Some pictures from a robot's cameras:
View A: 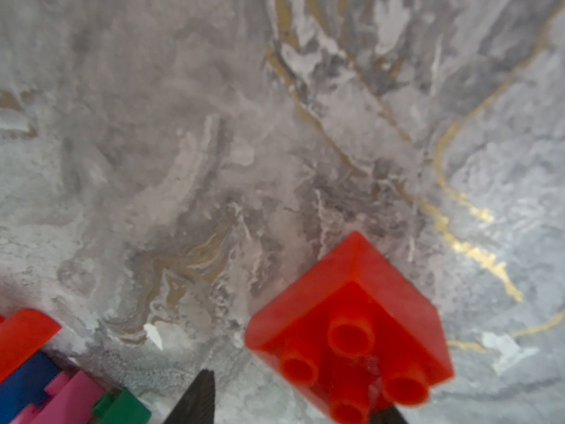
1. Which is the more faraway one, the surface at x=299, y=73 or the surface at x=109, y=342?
the surface at x=109, y=342
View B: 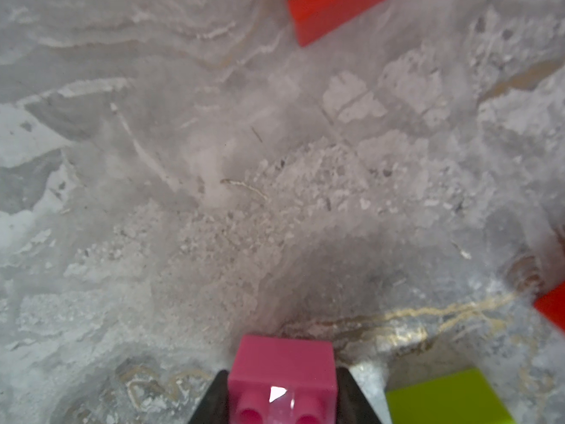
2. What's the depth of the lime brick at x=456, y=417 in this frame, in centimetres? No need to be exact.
8 centimetres
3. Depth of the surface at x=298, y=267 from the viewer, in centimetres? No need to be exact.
9 centimetres
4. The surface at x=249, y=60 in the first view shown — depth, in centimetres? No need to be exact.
7 centimetres
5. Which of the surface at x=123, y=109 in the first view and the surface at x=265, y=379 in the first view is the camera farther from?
the surface at x=265, y=379 in the first view
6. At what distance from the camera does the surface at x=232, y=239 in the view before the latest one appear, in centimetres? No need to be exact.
9 centimetres
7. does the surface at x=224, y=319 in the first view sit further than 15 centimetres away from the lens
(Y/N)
N
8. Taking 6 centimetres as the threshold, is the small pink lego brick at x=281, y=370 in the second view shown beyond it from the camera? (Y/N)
Y
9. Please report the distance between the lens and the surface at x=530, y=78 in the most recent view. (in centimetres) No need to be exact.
7 centimetres
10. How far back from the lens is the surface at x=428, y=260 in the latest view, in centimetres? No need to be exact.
9 centimetres
